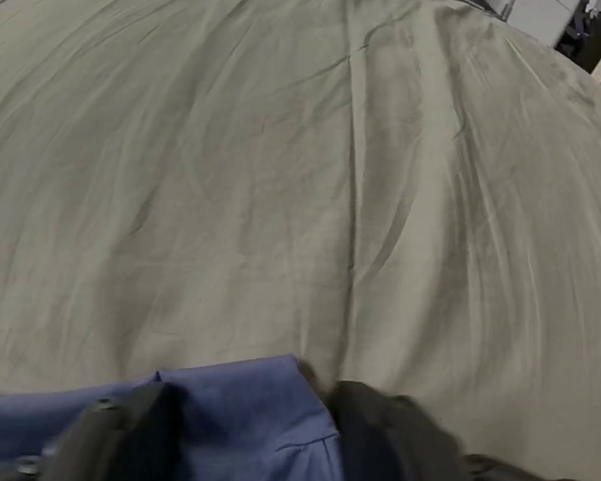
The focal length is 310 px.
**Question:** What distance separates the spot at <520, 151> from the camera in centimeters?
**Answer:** Approximately 19.2 centimetres

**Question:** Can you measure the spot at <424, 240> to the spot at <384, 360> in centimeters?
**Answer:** Approximately 5.8 centimetres

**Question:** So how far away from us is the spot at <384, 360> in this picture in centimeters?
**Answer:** Approximately 10.9 centimetres

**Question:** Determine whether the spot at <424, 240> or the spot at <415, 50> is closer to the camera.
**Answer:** The spot at <424, 240>

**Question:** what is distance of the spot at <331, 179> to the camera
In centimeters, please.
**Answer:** Approximately 14.5 centimetres

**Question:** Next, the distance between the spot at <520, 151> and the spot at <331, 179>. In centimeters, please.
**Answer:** Approximately 16.0 centimetres

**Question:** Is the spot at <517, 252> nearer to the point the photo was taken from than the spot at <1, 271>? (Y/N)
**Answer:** N

